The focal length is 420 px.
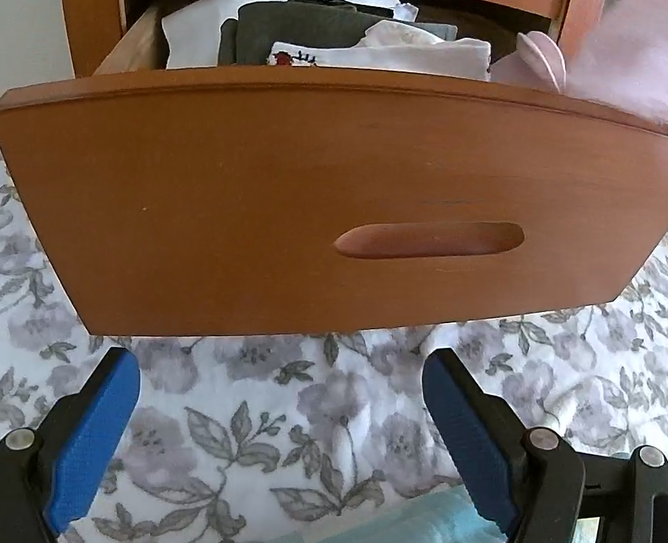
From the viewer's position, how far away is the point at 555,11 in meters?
0.296

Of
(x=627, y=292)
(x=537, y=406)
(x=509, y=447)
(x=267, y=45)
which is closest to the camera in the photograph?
(x=509, y=447)

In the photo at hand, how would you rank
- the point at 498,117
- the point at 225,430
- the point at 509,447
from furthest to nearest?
the point at 225,430 → the point at 498,117 → the point at 509,447

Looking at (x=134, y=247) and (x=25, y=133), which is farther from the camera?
(x=134, y=247)

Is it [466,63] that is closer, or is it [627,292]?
[466,63]

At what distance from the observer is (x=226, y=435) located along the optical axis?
1.004 feet

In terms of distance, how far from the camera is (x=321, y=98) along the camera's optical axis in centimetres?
13.2

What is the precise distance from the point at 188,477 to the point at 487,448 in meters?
0.269

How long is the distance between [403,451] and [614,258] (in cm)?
21.4

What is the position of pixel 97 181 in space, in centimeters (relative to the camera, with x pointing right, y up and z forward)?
(-8.9, 3.4, 13.9)

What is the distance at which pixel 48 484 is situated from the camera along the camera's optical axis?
58mm

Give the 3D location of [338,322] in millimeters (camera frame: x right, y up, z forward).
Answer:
(3, -29, 235)

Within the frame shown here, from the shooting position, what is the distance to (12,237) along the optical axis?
15.56 inches

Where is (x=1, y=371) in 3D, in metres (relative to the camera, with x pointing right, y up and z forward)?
(-0.302, -0.101, 0.293)

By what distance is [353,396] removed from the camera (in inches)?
13.54

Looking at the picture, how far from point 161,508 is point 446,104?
0.311 m

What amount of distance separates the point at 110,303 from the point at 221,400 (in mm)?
160

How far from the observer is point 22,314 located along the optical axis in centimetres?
33.6

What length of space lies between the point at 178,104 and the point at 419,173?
9.6cm

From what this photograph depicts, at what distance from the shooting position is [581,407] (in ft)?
1.158

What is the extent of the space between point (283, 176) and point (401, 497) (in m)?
0.260

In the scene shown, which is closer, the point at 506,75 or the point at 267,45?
the point at 267,45

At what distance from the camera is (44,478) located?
5.9 cm
